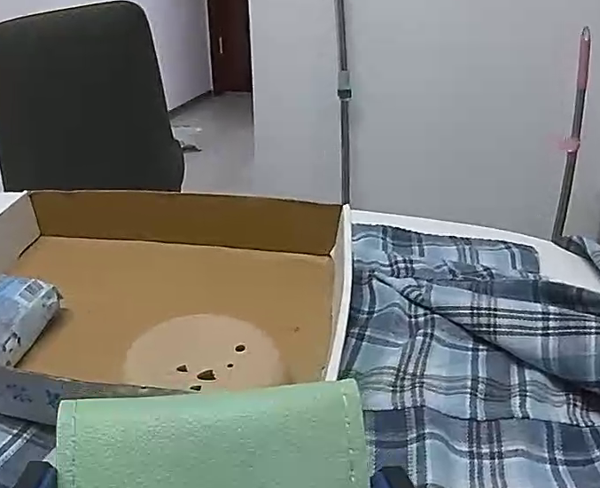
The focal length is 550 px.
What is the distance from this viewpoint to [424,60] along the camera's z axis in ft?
4.17

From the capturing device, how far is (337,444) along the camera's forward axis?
12.0 centimetres

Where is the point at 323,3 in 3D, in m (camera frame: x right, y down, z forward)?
(0.077, -0.598, 1.264)

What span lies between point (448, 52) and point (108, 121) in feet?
2.63

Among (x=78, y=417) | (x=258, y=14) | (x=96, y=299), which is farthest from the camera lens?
(x=258, y=14)

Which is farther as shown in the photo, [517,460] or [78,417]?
[517,460]

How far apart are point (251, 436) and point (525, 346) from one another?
218 millimetres

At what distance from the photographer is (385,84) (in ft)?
4.34

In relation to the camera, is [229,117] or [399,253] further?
[229,117]

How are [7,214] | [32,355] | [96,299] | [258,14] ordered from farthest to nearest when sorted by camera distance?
[258,14] → [7,214] → [96,299] → [32,355]

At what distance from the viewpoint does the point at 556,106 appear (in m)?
1.22

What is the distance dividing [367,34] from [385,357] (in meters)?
1.15

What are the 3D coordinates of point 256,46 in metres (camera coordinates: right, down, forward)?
(-0.097, -0.516, 1.356)

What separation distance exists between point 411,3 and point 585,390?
1.16 metres

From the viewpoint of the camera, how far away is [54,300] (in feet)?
0.96

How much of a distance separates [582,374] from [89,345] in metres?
0.27

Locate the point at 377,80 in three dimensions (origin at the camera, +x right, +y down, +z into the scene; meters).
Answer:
(0.201, -0.412, 1.322)

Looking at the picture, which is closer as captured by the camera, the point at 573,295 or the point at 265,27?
the point at 573,295

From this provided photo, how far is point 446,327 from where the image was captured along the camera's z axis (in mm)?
313

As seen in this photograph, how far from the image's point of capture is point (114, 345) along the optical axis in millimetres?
283

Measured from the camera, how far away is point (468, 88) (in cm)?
126.9

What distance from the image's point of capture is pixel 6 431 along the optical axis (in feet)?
0.74

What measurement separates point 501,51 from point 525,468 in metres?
1.21
